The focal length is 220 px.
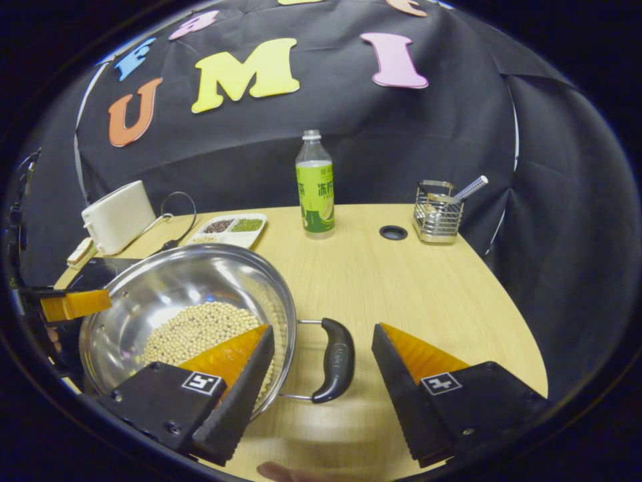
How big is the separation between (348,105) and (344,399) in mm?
699

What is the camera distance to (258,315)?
0.740 ft

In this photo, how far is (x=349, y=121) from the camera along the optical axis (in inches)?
20.63

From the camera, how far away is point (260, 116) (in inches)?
20.46

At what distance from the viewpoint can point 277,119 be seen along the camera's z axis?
526 millimetres

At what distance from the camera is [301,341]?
0.209 meters

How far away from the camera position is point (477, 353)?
156 millimetres

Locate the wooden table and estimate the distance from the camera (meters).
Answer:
[400, 288], 0.269 meters

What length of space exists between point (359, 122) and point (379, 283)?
51.2 cm

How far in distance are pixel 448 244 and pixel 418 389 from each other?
0.352 meters

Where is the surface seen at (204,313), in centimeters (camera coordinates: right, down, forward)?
(-15.2, 10.5, 23.4)

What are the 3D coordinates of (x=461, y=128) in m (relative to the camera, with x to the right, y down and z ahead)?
(0.443, -0.411, 0.484)

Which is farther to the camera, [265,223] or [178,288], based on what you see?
[265,223]

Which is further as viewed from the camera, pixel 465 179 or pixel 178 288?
pixel 465 179

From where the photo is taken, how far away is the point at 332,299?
0.263 meters

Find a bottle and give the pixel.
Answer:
[315, 184]

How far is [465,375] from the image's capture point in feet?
0.198

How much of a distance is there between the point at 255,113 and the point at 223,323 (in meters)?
0.620
